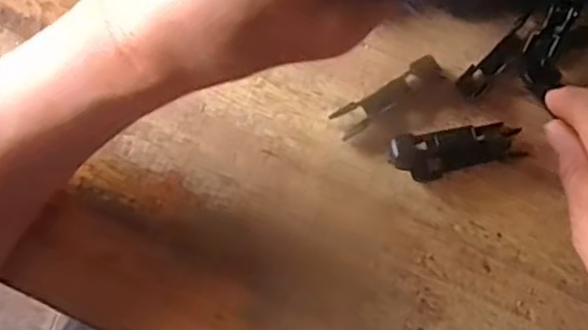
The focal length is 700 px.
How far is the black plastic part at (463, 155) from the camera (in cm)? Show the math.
Edge pixels: (389, 158), (518, 138)
Real size ≈ 6.0 cm
Size in the image = √((518 - 389)² + (158 - 138)²) = 131 px
Depth = focal length · real size / size in the image = 700 · 6.0 / 131 = 32.1 cm
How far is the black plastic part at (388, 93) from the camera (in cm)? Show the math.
Edge pixels: (328, 121), (434, 59)
Real size ≈ 5.7 cm
Size in the image = √((434 - 328)² + (121 - 59)²) = 123 px
Depth = focal length · real size / size in the image = 700 · 5.7 / 123 = 32.4 cm
